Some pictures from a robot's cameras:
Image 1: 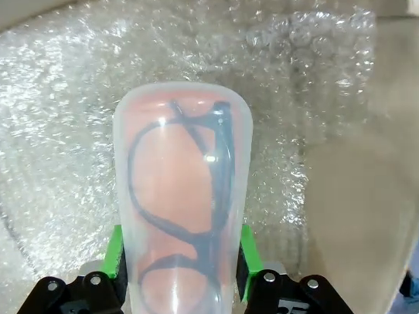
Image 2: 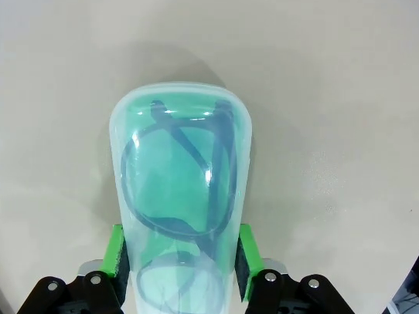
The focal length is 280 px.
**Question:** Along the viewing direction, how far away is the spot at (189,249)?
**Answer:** ~12.1cm.

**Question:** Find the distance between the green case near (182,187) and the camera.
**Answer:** ~11.4cm.

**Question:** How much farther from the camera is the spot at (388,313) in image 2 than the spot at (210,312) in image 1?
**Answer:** 150.1cm.

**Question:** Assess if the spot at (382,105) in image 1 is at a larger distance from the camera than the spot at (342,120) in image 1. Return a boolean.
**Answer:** False

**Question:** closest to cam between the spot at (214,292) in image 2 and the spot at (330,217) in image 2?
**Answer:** The spot at (214,292) in image 2.

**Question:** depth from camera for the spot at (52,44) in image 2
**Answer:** ~12.0cm.

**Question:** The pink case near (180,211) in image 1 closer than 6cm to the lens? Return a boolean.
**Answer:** False

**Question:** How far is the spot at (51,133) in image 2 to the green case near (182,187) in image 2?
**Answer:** ~8.5cm.

